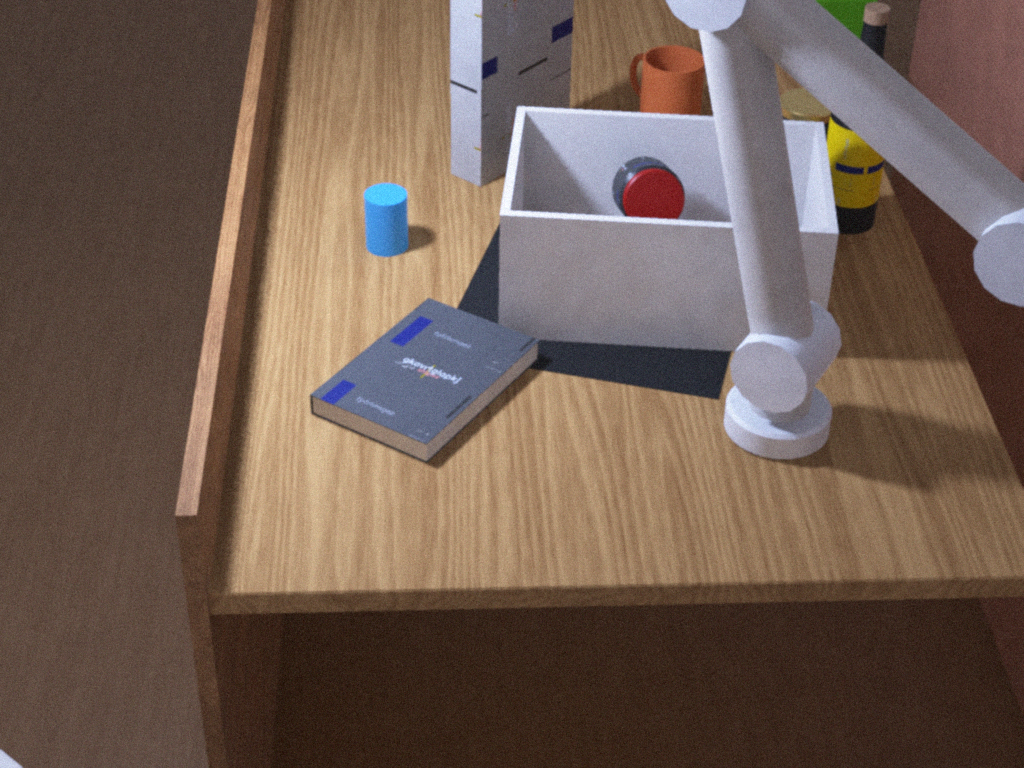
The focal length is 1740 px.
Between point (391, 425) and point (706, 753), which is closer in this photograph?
point (391, 425)

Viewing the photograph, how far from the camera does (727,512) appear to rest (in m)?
1.821

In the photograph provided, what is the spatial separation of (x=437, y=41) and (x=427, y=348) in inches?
33.56

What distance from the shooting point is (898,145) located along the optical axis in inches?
64.42

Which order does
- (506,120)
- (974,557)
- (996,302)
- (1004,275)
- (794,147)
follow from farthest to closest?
(996,302) → (506,120) → (794,147) → (974,557) → (1004,275)

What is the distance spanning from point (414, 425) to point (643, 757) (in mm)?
727

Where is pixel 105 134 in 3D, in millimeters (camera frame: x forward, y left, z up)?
(3724, 871, 535)

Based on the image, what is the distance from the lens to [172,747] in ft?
7.768

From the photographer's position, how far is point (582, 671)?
98.15 inches

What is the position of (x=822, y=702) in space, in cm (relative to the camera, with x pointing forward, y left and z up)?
(245.3, -43.8, -45.0)

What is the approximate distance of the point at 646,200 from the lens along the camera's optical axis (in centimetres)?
207.7

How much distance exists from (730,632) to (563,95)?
0.820 metres

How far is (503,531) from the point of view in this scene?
179.2cm

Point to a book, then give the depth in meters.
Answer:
(425,379), 1.952 meters

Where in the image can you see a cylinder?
[386, 219]

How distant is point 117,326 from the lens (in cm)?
315.7

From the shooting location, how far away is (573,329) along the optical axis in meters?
2.050

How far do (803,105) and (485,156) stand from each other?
434mm

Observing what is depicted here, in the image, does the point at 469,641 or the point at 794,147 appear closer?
the point at 794,147
